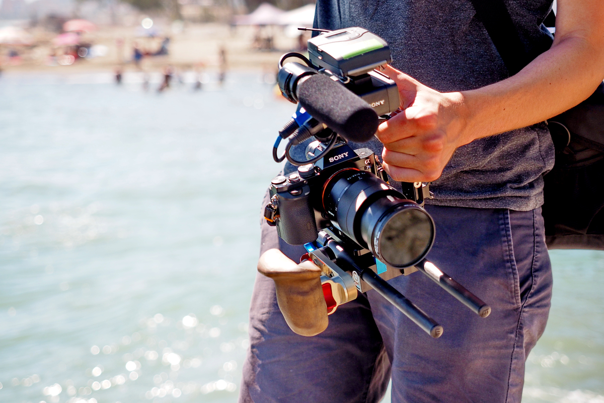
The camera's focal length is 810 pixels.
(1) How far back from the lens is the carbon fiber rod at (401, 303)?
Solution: About 84.3 centimeters.
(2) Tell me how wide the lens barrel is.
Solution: About 7.1 centimeters.
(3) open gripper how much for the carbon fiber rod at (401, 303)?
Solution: About 1.4 centimeters.
